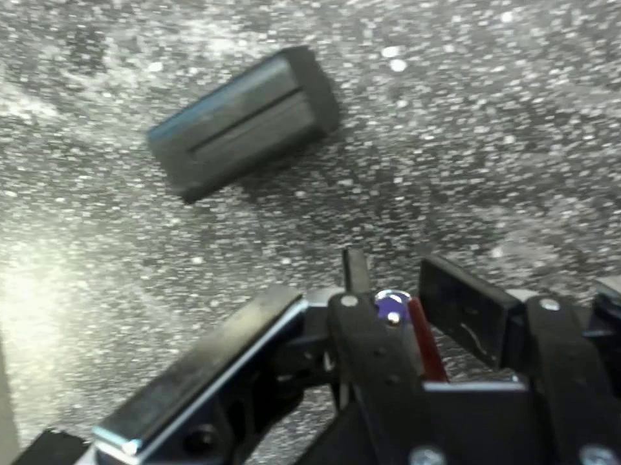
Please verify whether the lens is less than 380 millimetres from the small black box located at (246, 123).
yes
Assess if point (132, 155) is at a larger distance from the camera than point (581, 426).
yes
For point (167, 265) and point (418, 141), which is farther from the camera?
point (167, 265)
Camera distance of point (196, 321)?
307 millimetres
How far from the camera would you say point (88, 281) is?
313 millimetres
